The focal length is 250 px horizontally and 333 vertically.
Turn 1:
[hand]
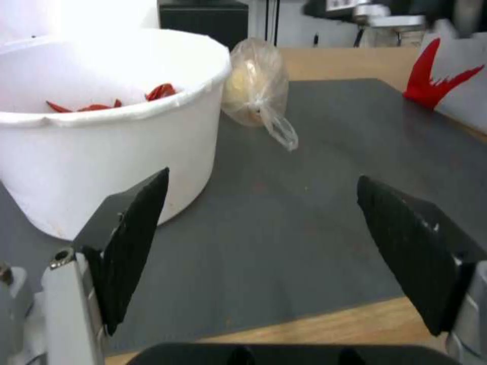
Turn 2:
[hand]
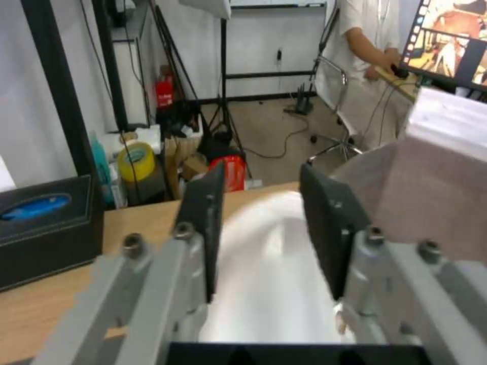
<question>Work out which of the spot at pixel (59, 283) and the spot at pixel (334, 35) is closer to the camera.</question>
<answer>the spot at pixel (59, 283)</answer>
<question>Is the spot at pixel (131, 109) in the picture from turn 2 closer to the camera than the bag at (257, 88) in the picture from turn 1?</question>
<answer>nope</answer>
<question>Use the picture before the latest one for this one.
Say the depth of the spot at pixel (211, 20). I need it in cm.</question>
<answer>55.8 centimetres</answer>
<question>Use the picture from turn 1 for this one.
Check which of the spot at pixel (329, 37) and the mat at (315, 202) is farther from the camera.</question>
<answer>the spot at pixel (329, 37)</answer>
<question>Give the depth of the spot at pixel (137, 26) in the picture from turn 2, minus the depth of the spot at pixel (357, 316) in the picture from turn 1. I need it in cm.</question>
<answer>153.0 centimetres</answer>
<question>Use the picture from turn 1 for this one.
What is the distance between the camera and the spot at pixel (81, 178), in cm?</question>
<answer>17.8 centimetres</answer>
